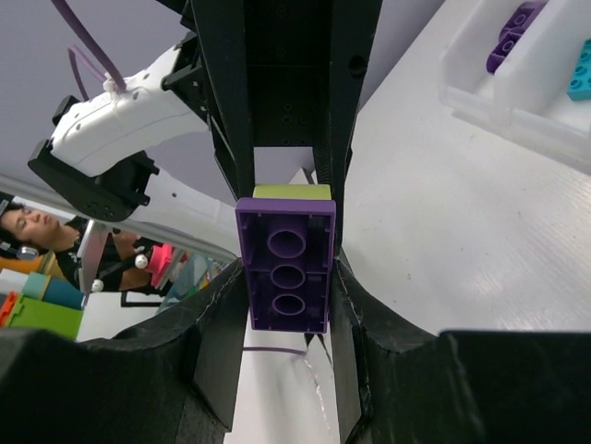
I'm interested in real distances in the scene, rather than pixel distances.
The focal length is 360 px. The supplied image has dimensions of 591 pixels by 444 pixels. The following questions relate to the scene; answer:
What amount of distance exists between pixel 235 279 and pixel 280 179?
30.21 inches

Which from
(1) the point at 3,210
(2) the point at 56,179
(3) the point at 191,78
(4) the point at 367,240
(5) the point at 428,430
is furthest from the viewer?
(1) the point at 3,210

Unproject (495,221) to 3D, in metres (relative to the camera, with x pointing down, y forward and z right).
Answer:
(0.002, 0.425, 0.228)

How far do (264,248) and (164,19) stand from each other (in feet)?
1.954

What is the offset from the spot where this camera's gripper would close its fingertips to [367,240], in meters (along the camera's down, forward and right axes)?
(0.014, 0.449, 0.113)

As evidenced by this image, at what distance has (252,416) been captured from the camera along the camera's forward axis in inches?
27.43

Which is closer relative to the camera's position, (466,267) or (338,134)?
(338,134)

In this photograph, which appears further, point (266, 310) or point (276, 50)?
point (276, 50)

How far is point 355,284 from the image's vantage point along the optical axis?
0.362 ft

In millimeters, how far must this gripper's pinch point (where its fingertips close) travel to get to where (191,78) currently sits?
191

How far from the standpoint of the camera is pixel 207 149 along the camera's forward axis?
0.767 meters

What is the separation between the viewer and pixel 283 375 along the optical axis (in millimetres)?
662

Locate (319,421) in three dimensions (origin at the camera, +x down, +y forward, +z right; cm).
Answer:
(30.8, 55.1, 2.5)

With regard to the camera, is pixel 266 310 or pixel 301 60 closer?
pixel 266 310

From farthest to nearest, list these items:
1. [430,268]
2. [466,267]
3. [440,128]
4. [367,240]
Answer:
[367,240], [440,128], [430,268], [466,267]

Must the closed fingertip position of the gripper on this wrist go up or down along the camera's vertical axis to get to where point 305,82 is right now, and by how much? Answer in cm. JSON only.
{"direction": "up", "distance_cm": 8.7}

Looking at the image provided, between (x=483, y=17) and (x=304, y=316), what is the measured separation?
19.80 inches

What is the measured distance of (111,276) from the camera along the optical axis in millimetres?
1458

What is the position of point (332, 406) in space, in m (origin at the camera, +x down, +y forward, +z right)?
(0.277, 0.536, 0.045)

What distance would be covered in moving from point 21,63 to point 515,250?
0.742m

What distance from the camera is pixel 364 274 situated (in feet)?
1.894

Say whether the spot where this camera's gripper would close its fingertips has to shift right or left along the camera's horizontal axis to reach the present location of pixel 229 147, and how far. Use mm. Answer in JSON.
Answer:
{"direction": "left", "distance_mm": 27}

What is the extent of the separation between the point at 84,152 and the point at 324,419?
48.3 cm

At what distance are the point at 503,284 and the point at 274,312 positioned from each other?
0.341 m

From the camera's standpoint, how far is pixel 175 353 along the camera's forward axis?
6.4 centimetres

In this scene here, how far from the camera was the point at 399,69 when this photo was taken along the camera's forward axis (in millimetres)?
691

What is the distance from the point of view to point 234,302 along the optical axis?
0.358ft
